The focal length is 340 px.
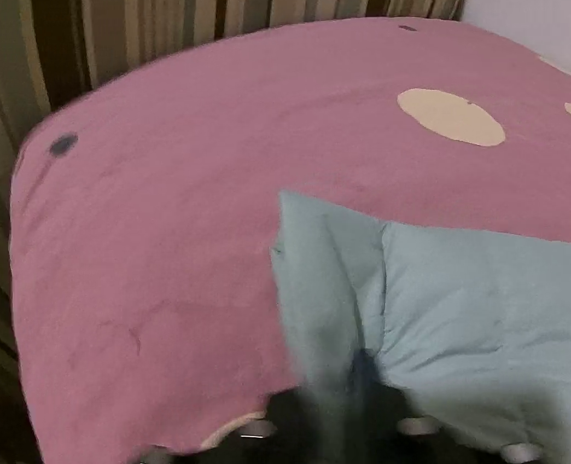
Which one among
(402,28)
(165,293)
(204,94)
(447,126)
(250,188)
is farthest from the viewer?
(402,28)

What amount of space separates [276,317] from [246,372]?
25 mm

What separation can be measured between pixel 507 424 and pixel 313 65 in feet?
1.141

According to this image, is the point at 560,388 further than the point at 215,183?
No

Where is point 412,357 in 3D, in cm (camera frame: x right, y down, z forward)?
(4.4, 4.3, 10.5)

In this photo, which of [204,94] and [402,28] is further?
[402,28]

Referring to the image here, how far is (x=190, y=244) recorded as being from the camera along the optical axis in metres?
0.158

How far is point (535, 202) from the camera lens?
0.183m

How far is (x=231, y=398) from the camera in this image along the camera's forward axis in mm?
108

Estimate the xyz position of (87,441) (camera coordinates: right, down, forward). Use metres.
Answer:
(-0.081, 0.075, 0.095)

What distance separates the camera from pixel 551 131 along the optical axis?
26.1cm

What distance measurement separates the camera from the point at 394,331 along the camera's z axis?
11.1cm

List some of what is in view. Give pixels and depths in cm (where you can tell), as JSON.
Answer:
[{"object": "jacket", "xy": [525, 330], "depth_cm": 10.6}, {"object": "striped curtain", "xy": [59, 11]}, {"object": "sheet", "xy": [158, 242], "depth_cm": 16.1}]

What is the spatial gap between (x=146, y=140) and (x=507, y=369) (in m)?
0.266

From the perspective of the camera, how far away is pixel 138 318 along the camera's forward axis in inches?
5.19

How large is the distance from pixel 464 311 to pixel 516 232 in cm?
8.9

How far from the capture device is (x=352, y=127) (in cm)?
23.3

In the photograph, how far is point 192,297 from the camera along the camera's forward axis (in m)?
0.138
